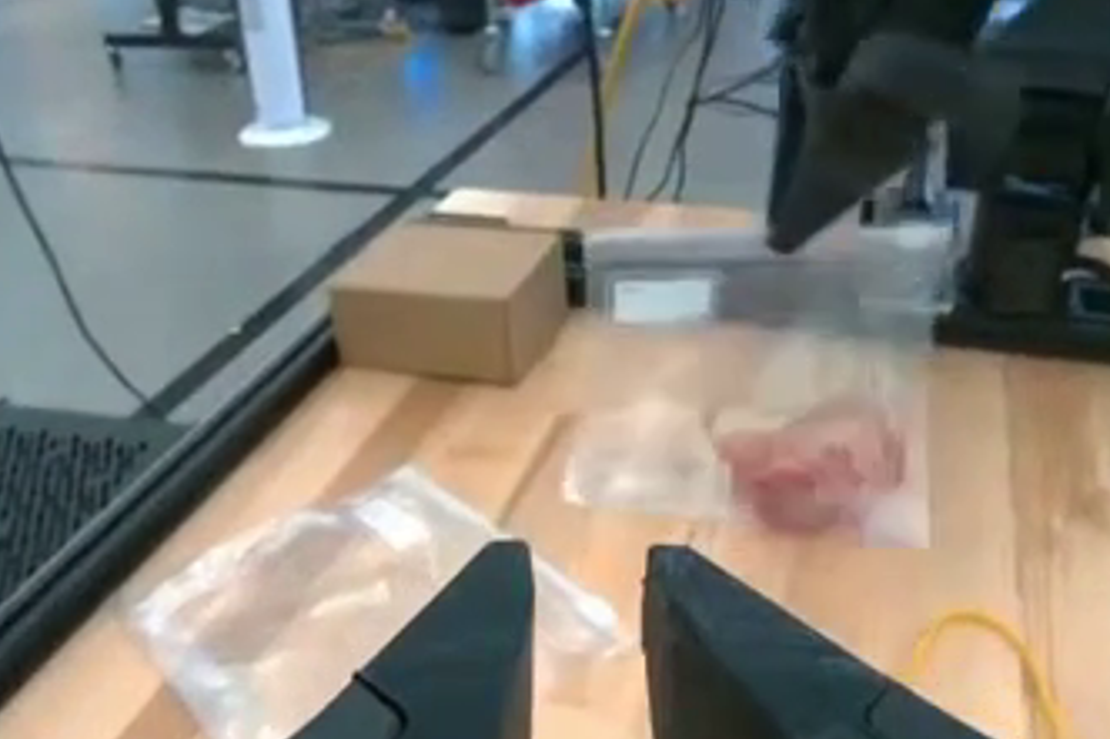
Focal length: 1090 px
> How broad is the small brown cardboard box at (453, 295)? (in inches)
5.5
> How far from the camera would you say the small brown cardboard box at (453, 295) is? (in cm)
58.7
